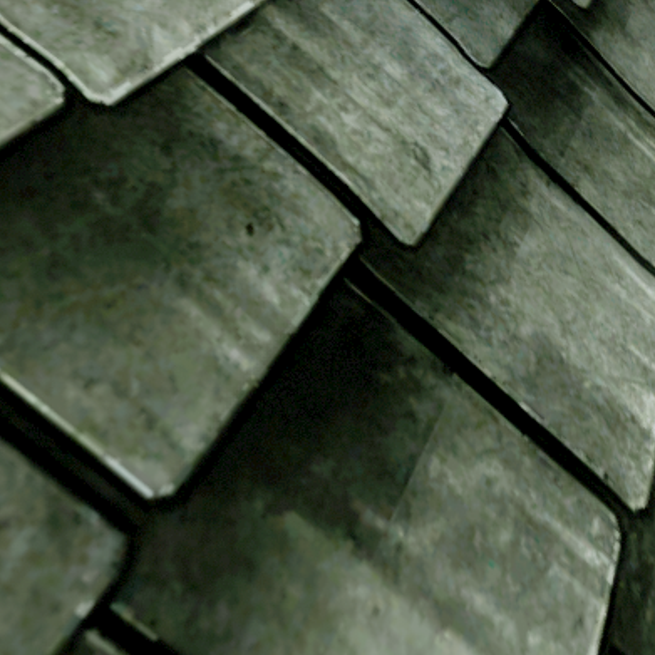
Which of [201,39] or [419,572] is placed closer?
[419,572]

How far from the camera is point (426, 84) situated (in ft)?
4.44

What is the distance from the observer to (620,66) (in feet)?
6.35

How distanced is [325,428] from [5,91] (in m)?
0.75

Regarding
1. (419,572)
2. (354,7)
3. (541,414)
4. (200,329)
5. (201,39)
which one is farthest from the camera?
(354,7)

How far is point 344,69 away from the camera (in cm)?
123

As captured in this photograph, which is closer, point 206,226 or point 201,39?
point 206,226

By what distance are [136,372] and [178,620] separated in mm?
341

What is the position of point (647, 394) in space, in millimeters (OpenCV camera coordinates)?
(761, 161, 1369)

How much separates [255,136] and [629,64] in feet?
5.28

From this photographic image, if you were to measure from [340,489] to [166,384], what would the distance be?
13.0 inches

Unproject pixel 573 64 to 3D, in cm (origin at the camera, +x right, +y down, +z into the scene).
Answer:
(77, -83, 177)

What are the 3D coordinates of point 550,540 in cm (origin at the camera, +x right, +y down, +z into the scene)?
(41, 40, 106)

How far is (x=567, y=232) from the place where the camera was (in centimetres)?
144

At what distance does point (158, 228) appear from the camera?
2.84ft

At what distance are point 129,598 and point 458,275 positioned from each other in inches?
34.5

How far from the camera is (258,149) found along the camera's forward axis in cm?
103

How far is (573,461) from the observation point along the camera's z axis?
116 centimetres

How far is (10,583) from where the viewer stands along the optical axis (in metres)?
0.61

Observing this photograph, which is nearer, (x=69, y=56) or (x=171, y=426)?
(x=171, y=426)

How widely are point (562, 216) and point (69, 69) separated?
1.20 metres

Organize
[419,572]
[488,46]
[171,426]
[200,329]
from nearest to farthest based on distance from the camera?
[171,426], [200,329], [419,572], [488,46]

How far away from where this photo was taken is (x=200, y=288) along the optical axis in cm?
86
